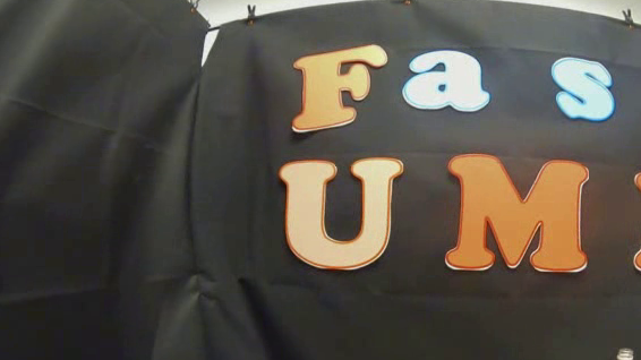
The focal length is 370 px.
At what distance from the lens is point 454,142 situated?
2.798 ft

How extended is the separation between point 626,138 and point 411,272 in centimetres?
72.8

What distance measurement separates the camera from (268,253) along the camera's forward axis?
926 mm

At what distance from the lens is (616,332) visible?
59.5 cm

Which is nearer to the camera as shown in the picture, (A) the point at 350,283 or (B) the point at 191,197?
(A) the point at 350,283

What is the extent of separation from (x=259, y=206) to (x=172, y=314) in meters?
0.395

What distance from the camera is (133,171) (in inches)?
30.38

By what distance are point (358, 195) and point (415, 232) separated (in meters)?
0.174

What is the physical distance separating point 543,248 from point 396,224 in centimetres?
36.1

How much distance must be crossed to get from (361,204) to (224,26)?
0.858m

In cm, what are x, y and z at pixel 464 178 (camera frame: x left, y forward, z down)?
(-34.0, 81.8, -1.4)

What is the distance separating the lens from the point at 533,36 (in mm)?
879

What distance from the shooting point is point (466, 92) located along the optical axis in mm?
884

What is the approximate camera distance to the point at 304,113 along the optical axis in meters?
0.999

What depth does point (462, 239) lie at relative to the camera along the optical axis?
78.1 centimetres

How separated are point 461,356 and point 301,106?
0.850 meters

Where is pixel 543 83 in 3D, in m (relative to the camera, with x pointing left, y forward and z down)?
(-0.577, 0.830, -0.338)

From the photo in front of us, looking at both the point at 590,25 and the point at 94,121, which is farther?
the point at 590,25

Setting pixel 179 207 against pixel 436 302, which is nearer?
pixel 436 302

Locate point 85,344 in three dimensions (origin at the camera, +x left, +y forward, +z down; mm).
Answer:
(492, 540, 321)

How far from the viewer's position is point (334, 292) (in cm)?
84.3
